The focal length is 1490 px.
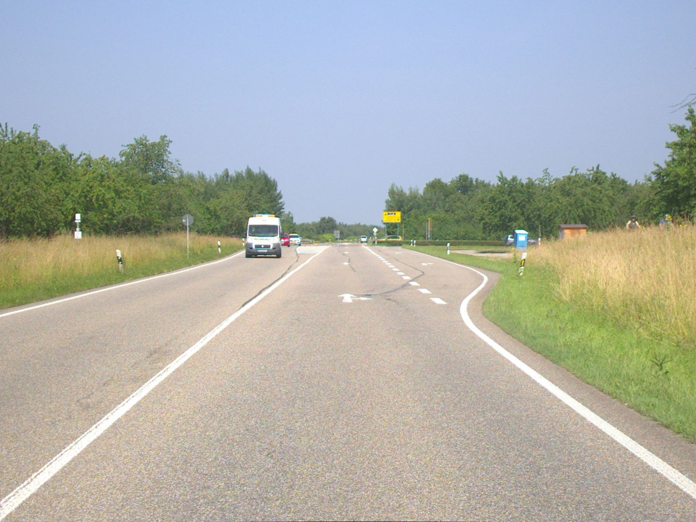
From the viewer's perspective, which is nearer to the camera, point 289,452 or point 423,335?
point 289,452

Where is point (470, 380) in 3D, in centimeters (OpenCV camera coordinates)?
(129, 124, 1560)

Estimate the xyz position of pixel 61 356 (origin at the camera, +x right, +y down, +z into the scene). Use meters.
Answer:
(-3.42, 1.14, 17.80)

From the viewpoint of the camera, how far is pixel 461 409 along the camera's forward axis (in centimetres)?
1306

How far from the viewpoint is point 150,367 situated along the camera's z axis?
53.9 ft

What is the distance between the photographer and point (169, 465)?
32.2 ft

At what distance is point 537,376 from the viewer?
16.2 m

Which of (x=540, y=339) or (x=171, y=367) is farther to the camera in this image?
(x=540, y=339)

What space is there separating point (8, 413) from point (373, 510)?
5.23 metres

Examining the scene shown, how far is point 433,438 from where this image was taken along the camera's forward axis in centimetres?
1115

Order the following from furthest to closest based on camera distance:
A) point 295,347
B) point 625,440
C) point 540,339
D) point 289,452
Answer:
point 540,339 > point 295,347 > point 625,440 > point 289,452

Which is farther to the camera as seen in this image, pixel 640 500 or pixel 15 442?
pixel 15 442

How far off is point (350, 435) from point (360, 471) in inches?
63.1

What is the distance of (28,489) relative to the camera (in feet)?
28.8

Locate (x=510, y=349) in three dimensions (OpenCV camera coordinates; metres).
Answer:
(2.16, 1.17, 19.84)

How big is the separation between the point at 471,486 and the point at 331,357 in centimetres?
923

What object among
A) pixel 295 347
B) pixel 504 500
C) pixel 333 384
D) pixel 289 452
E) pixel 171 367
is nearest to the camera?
pixel 504 500

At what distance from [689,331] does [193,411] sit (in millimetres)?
10768

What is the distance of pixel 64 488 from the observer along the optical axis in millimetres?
8896

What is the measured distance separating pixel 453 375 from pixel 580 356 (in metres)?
2.15

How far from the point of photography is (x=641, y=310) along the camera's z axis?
986 inches

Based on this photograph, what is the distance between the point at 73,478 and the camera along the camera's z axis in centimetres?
920

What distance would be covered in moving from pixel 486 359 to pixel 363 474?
29.5ft
